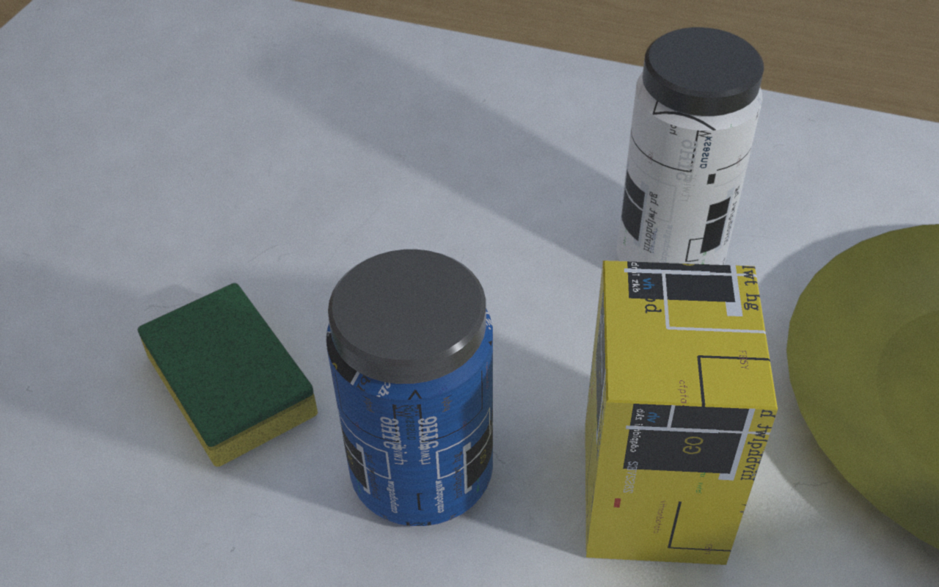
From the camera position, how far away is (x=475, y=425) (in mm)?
468

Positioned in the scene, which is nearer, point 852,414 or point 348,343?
point 348,343

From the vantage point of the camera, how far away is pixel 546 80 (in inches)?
29.66

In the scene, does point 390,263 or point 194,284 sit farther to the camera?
point 194,284

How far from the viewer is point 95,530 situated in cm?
51.4

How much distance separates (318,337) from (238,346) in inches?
2.03

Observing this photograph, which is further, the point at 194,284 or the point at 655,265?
the point at 194,284

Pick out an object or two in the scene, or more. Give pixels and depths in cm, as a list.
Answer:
- sponge (228,373): 54.7 cm

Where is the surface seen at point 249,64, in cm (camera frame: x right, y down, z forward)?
(-16.0, -16.7, 77.3)

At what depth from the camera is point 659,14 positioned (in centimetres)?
189.7

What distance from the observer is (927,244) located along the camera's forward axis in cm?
61.2

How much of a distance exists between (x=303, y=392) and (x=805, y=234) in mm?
319

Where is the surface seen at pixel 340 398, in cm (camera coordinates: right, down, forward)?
(-5.6, 4.6, 46.1)

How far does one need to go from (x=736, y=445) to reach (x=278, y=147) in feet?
1.315

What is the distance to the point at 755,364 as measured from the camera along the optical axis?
1.378 ft

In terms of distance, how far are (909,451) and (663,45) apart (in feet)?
0.781

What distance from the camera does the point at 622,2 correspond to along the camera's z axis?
192.5cm

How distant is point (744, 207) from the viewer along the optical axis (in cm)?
66.1
